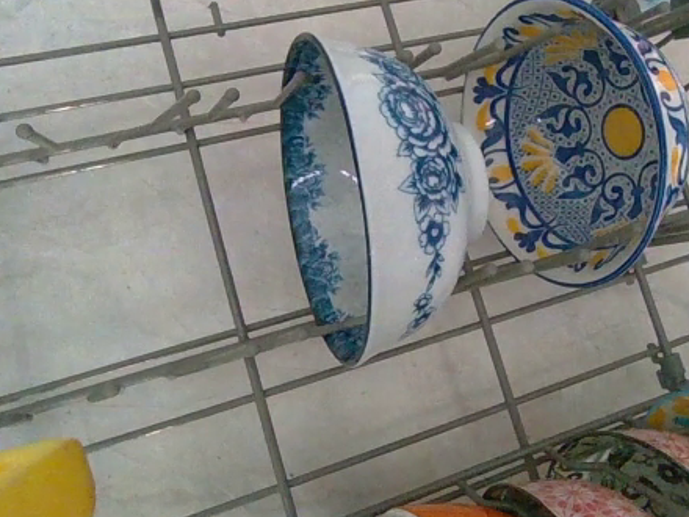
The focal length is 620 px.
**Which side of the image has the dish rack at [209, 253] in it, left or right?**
left

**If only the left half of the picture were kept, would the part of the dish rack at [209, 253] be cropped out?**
no

